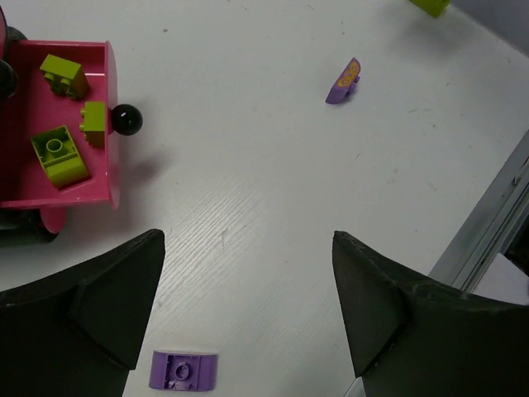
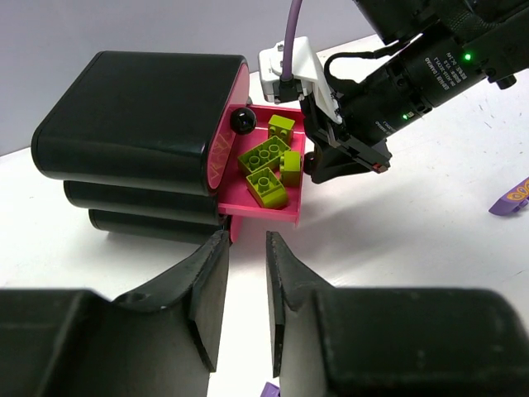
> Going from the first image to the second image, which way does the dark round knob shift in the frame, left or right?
right
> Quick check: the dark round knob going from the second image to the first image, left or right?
left
